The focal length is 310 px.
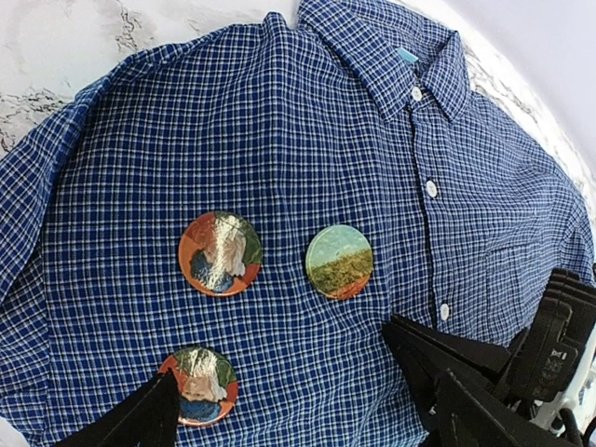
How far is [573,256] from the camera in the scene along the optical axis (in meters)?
0.299

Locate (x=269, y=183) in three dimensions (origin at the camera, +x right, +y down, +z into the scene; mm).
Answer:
(-19, -26, 173)

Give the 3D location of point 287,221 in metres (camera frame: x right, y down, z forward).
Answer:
(-0.009, -0.005, 0.176)

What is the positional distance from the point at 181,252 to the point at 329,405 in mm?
126

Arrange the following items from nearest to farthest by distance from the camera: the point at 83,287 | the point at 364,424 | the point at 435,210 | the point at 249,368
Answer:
1. the point at 83,287
2. the point at 249,368
3. the point at 364,424
4. the point at 435,210

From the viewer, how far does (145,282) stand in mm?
144

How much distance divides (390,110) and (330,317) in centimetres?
15.3

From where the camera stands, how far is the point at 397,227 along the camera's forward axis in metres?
0.206

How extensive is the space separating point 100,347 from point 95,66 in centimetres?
15.9

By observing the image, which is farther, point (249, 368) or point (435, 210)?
point (435, 210)

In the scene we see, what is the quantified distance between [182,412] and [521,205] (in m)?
0.336

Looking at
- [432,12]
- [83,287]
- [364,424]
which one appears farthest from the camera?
[432,12]

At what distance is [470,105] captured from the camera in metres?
0.263

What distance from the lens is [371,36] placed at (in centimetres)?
20.3

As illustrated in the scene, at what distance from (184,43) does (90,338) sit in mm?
178

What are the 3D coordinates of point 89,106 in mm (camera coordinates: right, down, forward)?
(-114, -66, 132)

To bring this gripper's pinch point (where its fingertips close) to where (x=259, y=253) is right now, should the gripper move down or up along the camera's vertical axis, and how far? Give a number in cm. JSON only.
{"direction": "up", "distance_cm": 4.0}

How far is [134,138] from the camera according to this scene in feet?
0.485

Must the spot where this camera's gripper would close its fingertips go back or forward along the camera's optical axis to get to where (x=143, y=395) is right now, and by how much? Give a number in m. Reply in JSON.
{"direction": "back", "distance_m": 0.019}

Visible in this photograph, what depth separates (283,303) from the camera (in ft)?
0.560

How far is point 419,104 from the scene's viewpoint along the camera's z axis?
23.0cm

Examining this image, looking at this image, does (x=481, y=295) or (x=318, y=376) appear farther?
(x=481, y=295)

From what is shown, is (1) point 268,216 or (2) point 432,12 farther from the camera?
(2) point 432,12

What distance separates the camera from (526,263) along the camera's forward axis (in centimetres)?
26.8

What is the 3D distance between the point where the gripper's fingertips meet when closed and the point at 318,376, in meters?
0.087

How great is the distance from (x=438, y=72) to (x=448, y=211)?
0.404ft

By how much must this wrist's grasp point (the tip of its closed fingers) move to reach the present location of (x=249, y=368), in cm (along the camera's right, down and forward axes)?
(-3.1, 2.2, 6.6)
